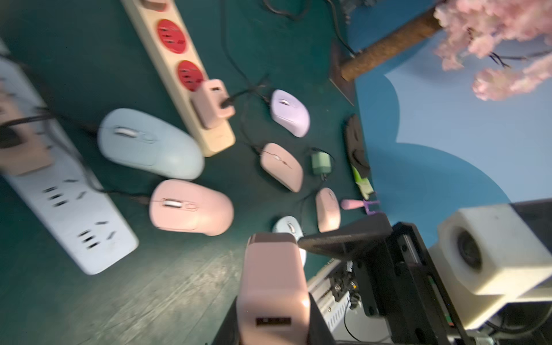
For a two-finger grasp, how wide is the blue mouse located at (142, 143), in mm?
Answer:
55
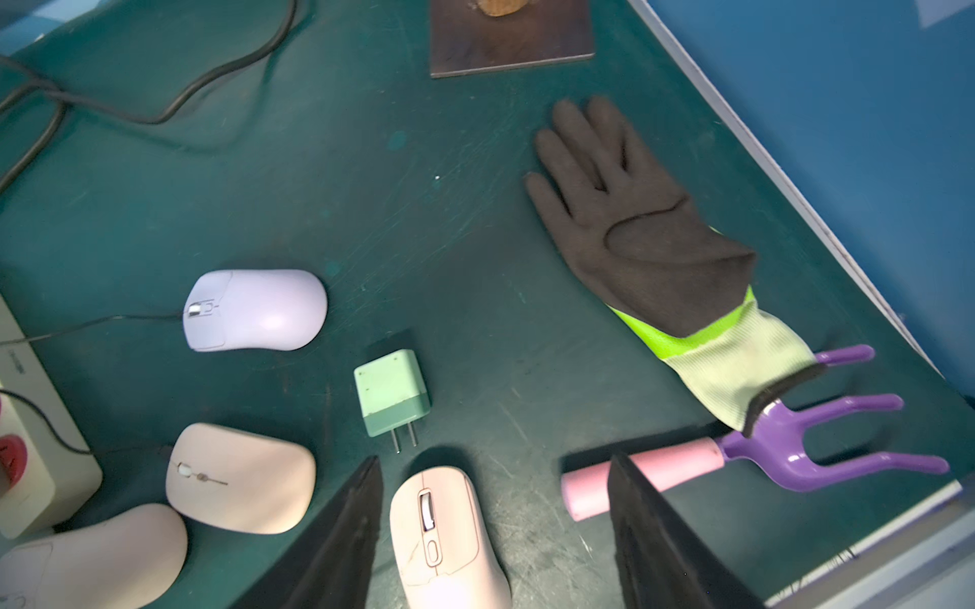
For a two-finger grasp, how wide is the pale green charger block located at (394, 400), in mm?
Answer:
46
